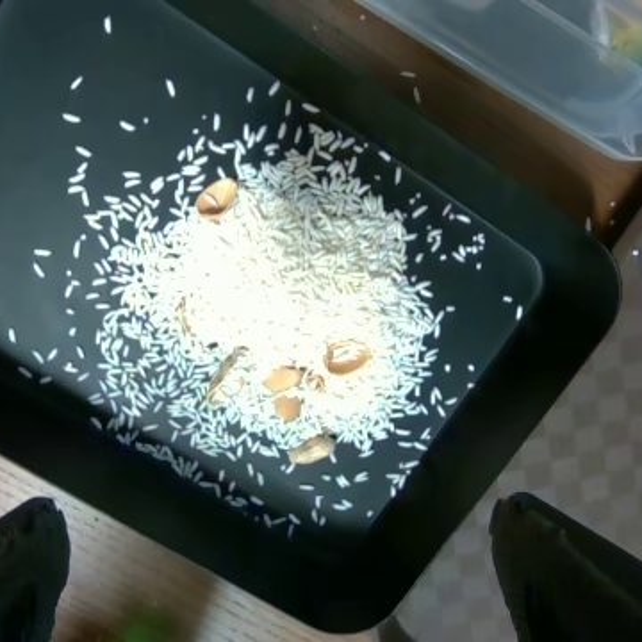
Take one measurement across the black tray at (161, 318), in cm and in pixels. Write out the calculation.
Physical span ~ 18.8 cm
Opposite edges: (66, 490), (314, 48)
Apparent span = sqrt((314 - 66)**2 + (490 - 48)**2) = 507 px
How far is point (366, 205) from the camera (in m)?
0.237
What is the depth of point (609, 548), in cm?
7.2
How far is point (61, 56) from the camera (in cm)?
22.5
